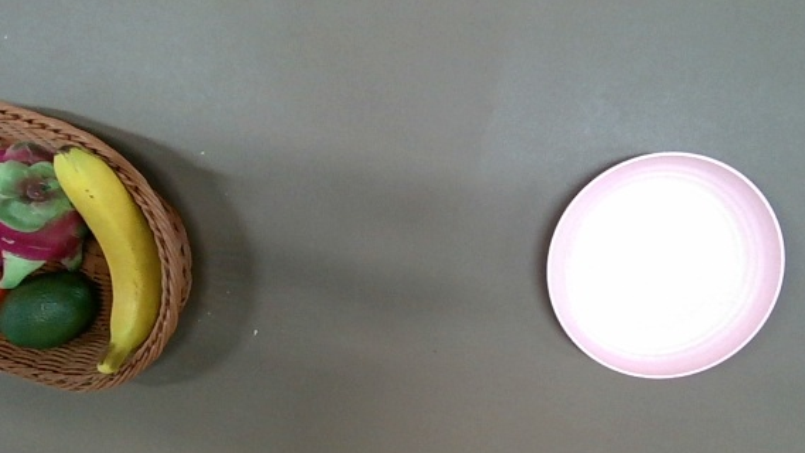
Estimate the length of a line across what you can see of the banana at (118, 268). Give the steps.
Physical span: about 17.5 cm
Edge pixels: (94, 155), (136, 347)
Span in the image = sqrt((136 - 94)^2 + (347 - 155)^2) = 197 px
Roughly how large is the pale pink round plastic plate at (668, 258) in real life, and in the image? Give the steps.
Physical span: about 19.7 cm
Edge pixels: (548, 265), (784, 265)
Span in the image = 784 - 548 = 236 px
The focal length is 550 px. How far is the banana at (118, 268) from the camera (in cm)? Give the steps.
Distance = focal length * physical span / span in the image = 550 * 17.5 / 197 = 48.9 cm
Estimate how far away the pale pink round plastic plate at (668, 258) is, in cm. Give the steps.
Distance = focal length * physical span / span in the image = 550 * 19.7 / 236 = 45.9 cm
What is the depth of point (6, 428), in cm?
61.2
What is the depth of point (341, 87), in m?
0.488
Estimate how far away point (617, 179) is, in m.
0.463
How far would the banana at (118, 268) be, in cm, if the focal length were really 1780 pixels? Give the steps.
Distance = focal length * physical span / span in the image = 1780 * 17.5 / 197 = 158.1 cm
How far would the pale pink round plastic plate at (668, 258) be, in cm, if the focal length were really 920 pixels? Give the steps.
Distance = focal length * physical span / span in the image = 920 * 19.7 / 236 = 76.8 cm
